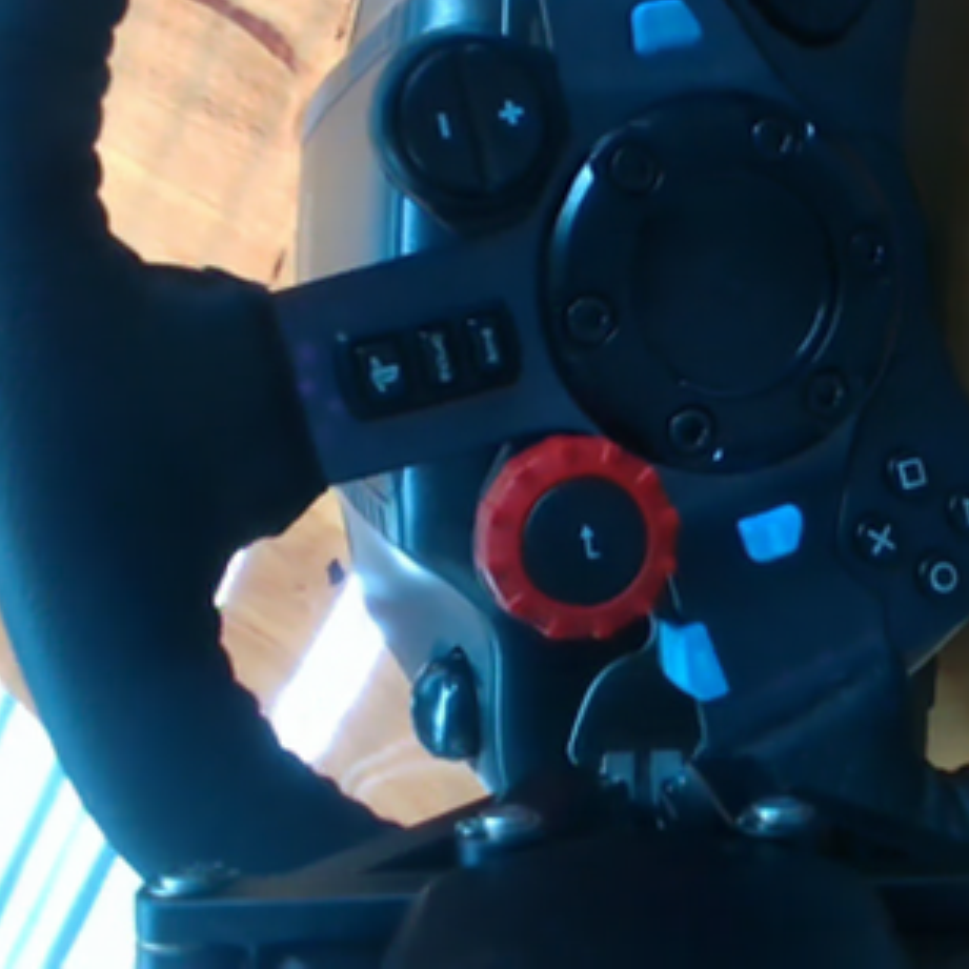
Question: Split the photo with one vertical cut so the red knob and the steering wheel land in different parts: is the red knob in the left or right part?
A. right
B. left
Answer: A

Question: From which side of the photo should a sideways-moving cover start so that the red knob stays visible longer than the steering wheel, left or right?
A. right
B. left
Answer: B

